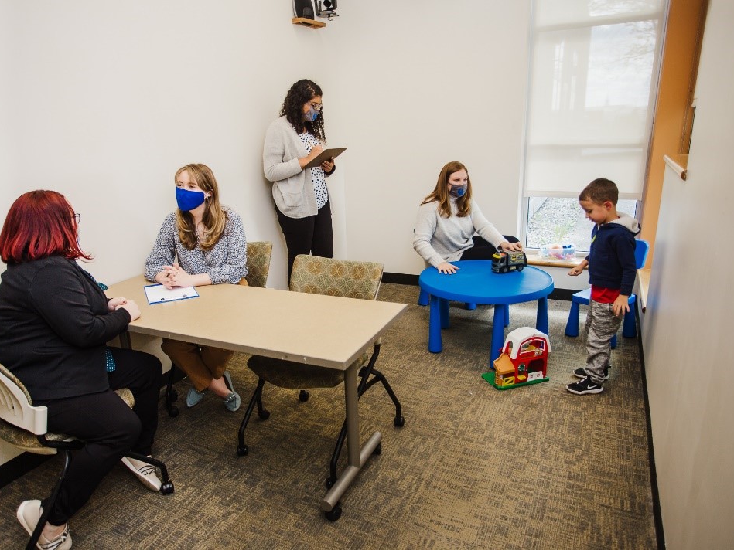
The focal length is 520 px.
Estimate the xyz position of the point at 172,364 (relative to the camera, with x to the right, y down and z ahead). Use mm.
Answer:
(-1043, 483, 2745)

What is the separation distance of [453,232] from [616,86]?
1.63m

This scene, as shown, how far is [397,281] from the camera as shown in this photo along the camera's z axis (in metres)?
4.94

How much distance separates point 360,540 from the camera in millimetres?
1897

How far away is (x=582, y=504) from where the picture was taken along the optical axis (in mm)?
2036

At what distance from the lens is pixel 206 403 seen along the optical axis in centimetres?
286

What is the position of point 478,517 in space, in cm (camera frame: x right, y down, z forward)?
(42, 93, 198)

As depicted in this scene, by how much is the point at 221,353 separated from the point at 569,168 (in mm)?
3062

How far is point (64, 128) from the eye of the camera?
7.76 feet

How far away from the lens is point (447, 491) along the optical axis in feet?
6.98

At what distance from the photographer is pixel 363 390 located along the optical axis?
224cm

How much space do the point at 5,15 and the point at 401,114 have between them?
302 cm

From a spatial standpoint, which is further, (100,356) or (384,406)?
(384,406)

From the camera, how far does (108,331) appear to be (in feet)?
6.27

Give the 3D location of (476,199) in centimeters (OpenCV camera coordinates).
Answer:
(92, -64, 440)

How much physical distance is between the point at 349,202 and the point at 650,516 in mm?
3581

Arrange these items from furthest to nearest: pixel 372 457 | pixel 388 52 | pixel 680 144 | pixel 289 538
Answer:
pixel 388 52, pixel 680 144, pixel 372 457, pixel 289 538

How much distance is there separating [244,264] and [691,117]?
10.3ft

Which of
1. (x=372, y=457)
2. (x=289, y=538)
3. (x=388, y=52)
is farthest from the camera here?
(x=388, y=52)

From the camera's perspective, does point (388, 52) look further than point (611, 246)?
Yes

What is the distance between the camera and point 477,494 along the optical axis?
6.91ft

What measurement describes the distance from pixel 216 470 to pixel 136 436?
0.49m

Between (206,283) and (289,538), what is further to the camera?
(206,283)
